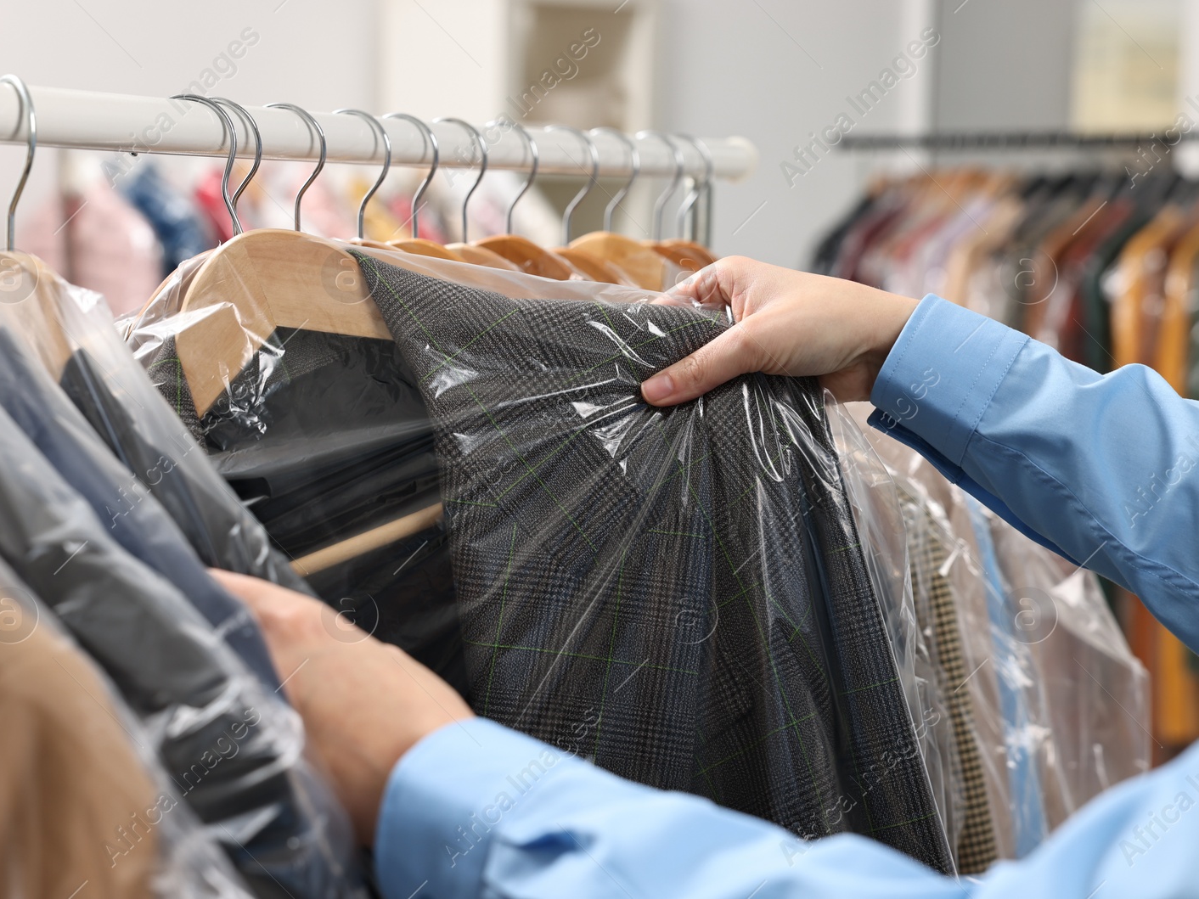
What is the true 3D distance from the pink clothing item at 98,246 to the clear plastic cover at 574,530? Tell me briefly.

Roughly 137.3 cm.

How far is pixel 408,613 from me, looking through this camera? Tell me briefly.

That's 101.7 cm.

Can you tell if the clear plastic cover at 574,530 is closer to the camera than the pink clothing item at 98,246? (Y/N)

Y

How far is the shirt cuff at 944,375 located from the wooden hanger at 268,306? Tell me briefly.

Roughly 44.3 cm in a straight line.

